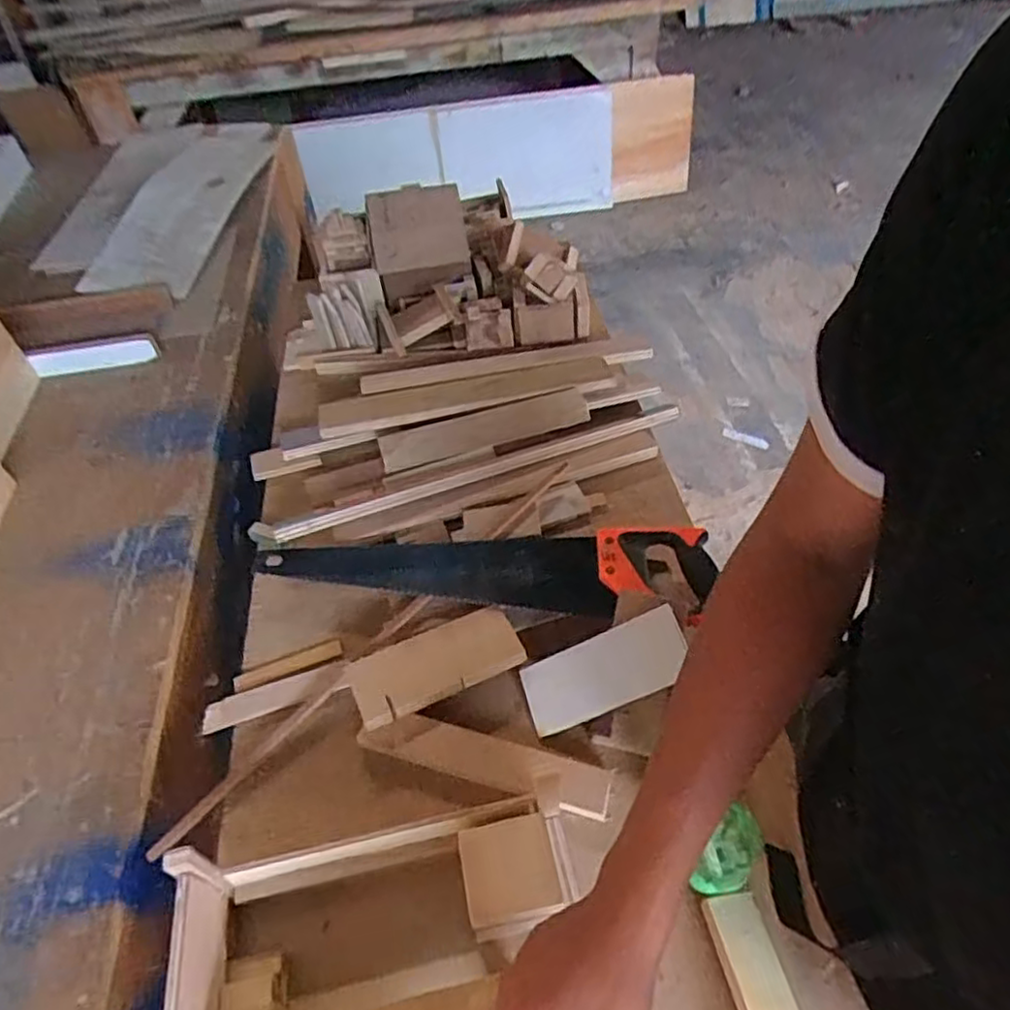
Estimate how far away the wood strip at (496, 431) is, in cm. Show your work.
Edge pixels: (381, 456), (587, 404)
Actual span: about 28.5 cm
Apparent span = sqrt((587 - 381)^2 + (456 - 404)^2) = 212 px
Focal length: about 660 px
Distance = focal length * actual span / apparent span = 660 * 28.5 / 212 = 88.7 cm
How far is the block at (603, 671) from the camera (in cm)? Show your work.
Edge pixels: (529, 711), (686, 639)
Actual span: about 16.7 cm
Apparent span = sqrt((686 - 529)^2 + (711 - 639)^2) = 173 px
Distance = focal length * actual span / apparent span = 660 * 16.7 / 173 = 63.7 cm
